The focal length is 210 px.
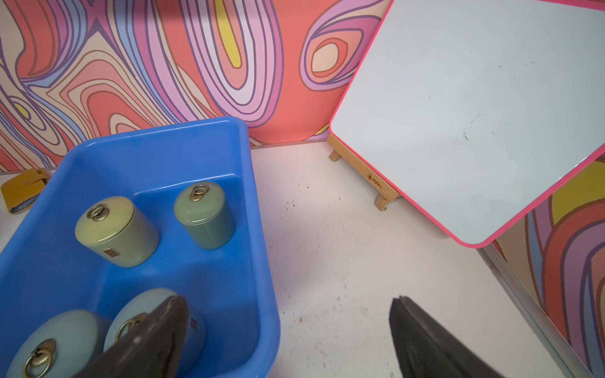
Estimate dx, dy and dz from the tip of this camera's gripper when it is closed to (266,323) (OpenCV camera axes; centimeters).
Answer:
(-2.5, 6.8, 10.4)

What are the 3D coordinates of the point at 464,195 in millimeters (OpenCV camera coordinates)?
(260, 10, 319)

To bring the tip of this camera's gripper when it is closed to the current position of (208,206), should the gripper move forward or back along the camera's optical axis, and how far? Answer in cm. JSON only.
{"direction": "forward", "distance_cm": 23.5}

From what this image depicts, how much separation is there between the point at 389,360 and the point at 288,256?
0.192 meters

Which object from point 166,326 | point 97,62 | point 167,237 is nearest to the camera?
point 166,326

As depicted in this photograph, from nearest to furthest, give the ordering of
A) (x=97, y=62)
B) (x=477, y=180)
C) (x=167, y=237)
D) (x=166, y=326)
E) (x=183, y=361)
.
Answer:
(x=166, y=326)
(x=183, y=361)
(x=477, y=180)
(x=167, y=237)
(x=97, y=62)

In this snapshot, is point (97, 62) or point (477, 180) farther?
point (97, 62)

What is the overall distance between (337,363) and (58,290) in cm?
39.6

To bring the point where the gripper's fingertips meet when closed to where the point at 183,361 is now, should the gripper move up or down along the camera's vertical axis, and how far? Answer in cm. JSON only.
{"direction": "down", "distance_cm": 13.8}

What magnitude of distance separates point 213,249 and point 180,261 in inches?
2.23

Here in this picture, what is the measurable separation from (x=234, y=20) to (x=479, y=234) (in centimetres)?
54.1

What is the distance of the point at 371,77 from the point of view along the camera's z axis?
1.408 feet

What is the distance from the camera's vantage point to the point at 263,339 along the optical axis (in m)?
0.192

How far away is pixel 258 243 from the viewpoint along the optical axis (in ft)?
0.827

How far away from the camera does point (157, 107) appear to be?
501mm

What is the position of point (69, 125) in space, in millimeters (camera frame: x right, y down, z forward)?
(-532, -140, 503)

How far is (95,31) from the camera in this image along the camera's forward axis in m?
0.396

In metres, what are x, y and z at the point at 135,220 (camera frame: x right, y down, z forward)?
(-0.249, 0.048, 0.337)

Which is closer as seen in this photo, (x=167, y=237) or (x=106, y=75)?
(x=167, y=237)

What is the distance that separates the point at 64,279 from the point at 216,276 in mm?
210

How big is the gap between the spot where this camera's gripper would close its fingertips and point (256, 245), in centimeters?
16.2

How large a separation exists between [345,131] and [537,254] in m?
0.390

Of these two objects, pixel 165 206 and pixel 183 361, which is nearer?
pixel 183 361

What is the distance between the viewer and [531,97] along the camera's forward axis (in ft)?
0.879

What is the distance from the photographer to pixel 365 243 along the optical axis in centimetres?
38.2

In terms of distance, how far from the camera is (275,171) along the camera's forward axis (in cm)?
50.2

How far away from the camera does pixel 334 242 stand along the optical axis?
15.14 inches
